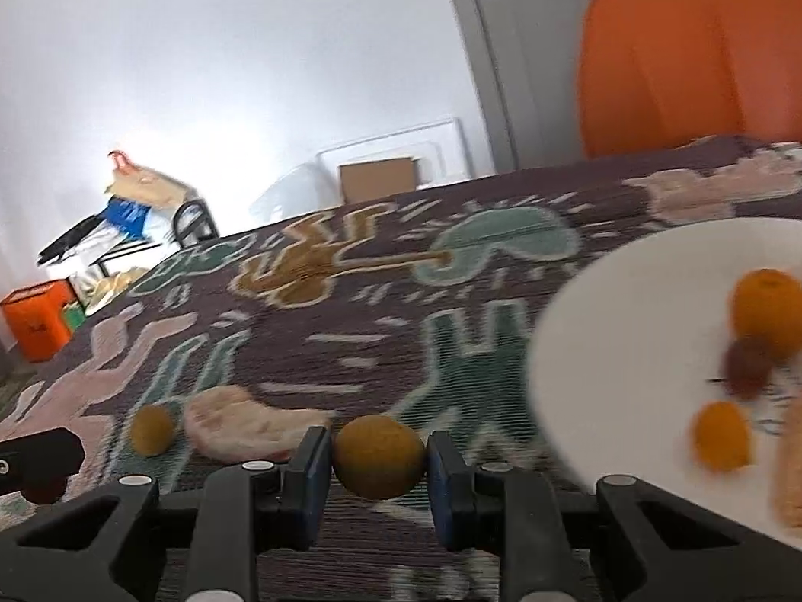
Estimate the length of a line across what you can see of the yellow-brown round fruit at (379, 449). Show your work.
Physical size ≈ 1.9 cm
Endpoints: (379, 414), (379, 500)
Size in pixels = 500 − 414 = 86 px
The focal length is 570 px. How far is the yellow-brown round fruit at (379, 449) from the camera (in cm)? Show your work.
Depth = focal length × physical size / size in pixels = 570 × 1.9 / 86 = 12.6 cm
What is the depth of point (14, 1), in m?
1.639
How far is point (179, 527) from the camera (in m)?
0.085
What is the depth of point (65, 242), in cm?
190.4
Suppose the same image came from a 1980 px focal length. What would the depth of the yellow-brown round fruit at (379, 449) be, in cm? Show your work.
Depth = focal length × physical size / size in pixels = 1980 × 1.9 / 86 = 43.7 cm
